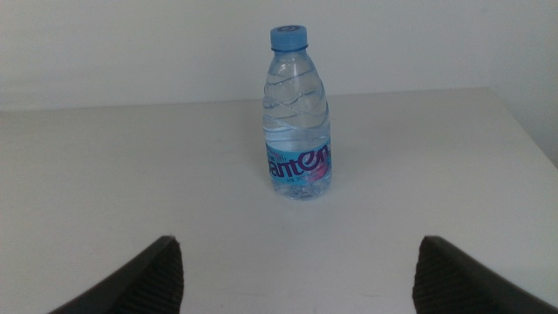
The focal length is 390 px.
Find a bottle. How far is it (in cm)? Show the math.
Position in the image: (295, 103)
Edges: (286, 26), (304, 199)
Size in the image = sqrt((304 - 286)**2 + (199 - 26)**2) = 174 px
Actual size ~ 16.9 cm
Distance from the camera = focal length * actual size / size in the image = 390 * 16.9 / 174 = 37.9 cm
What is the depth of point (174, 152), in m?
0.530
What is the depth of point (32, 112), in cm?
69.8
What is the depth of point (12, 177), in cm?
50.9
